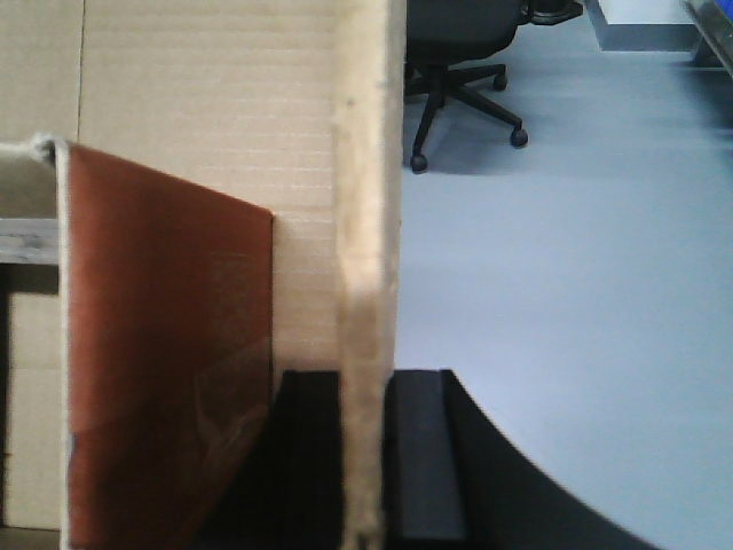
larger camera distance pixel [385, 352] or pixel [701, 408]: pixel [701, 408]
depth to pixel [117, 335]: 12.5 centimeters
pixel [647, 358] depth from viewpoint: 118.0 centimeters
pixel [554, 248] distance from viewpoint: 126.0 centimeters
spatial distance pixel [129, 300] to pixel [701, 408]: 126.3 centimeters
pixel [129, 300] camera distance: 13.3 centimeters
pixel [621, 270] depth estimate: 126.7 centimeters
